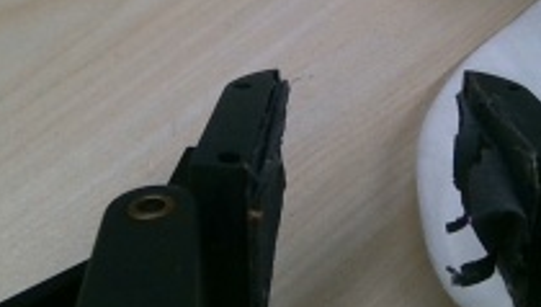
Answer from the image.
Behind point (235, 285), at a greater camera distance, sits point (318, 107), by seven centimetres.
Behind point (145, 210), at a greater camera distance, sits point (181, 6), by nine centimetres.
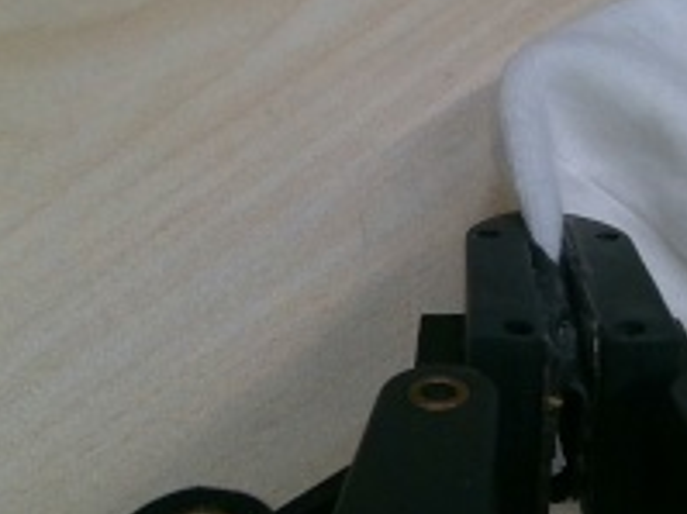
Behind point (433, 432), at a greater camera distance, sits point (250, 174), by six centimetres.
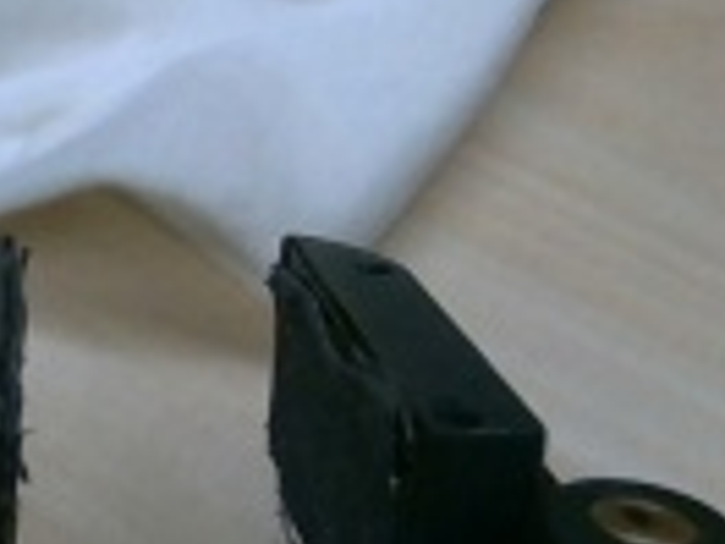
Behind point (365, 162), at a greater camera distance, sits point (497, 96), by three centimetres.
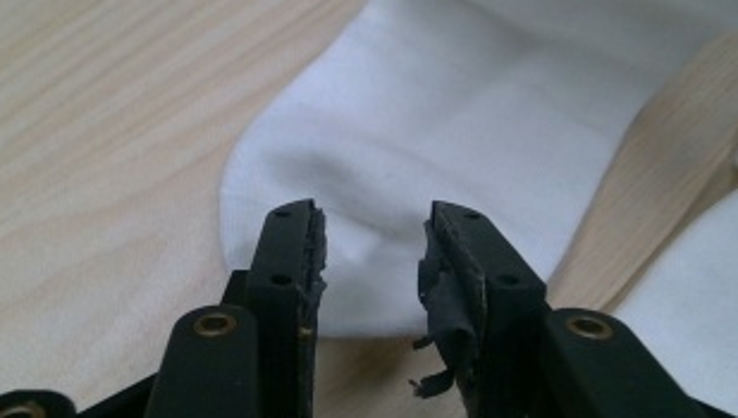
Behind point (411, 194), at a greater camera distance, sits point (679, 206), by two centimetres.
